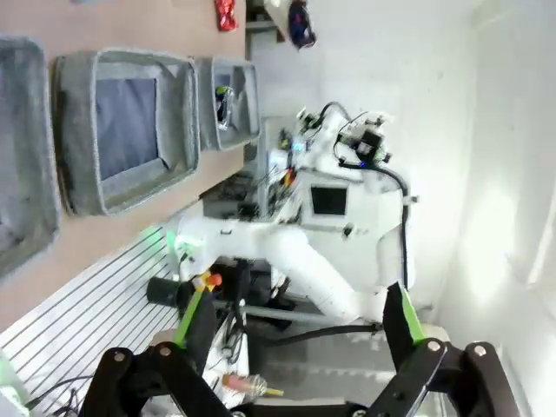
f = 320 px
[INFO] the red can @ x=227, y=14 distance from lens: 28.5 inches.
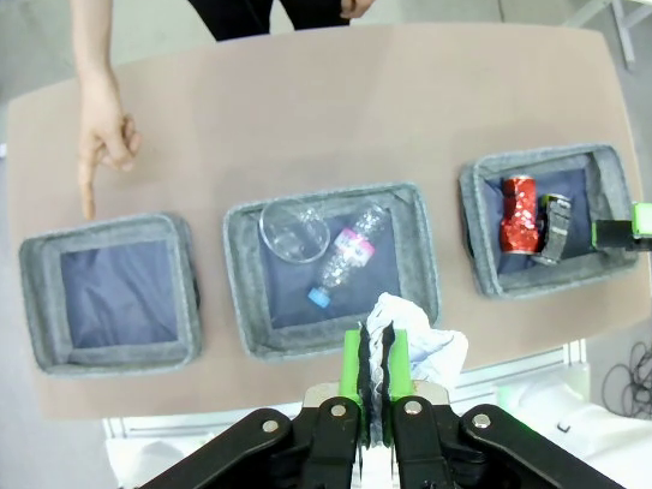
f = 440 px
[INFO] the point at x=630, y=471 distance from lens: 18.1 inches.
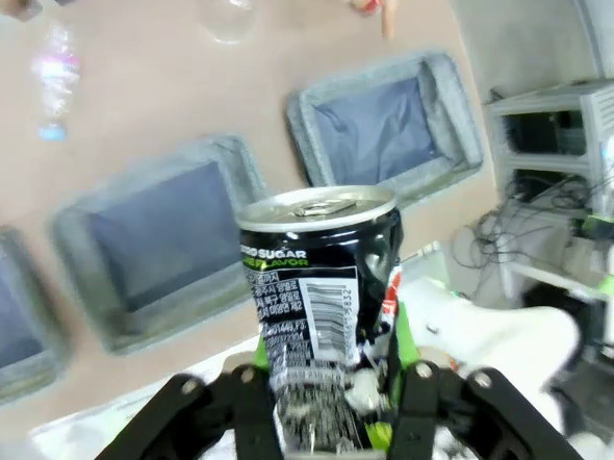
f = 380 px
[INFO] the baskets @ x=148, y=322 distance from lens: 20.5 inches.
